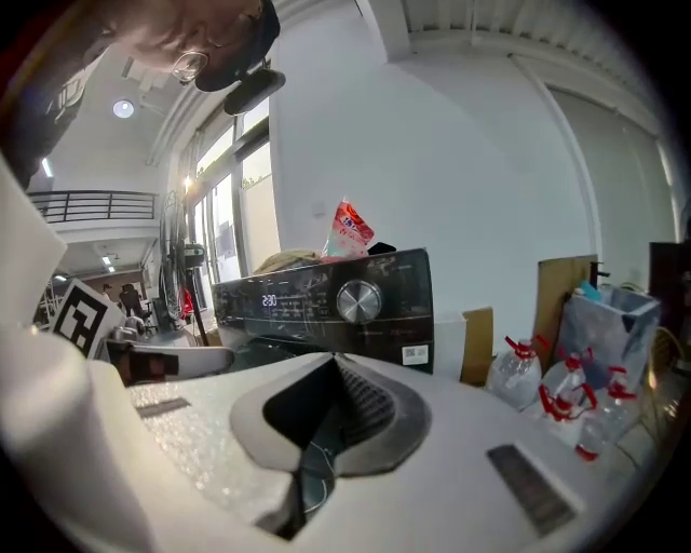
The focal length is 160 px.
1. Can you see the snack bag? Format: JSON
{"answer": true}
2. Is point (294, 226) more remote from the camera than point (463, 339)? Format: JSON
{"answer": true}
